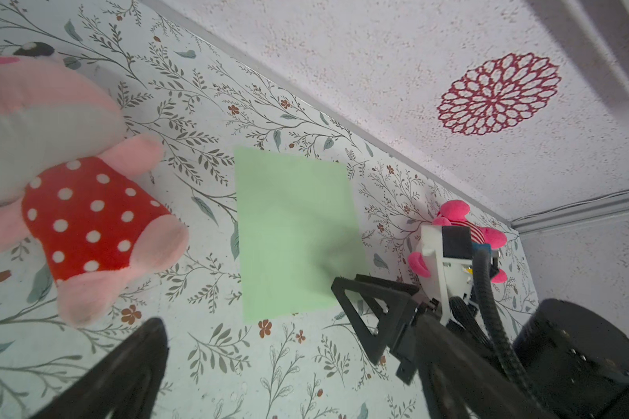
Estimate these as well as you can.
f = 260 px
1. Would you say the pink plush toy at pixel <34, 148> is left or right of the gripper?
Left
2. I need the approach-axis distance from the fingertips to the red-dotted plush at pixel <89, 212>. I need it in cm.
9.3 cm
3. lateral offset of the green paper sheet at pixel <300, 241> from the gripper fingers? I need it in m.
0.013 m to the right
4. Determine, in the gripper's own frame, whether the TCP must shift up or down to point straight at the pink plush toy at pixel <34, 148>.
Up
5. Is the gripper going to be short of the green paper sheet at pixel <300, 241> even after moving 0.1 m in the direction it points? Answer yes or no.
Yes
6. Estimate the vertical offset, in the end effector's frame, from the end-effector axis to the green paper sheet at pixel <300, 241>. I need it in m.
0.130 m down
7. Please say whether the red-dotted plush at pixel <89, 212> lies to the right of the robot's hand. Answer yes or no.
No
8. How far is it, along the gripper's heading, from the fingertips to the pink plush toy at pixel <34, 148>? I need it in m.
0.104 m
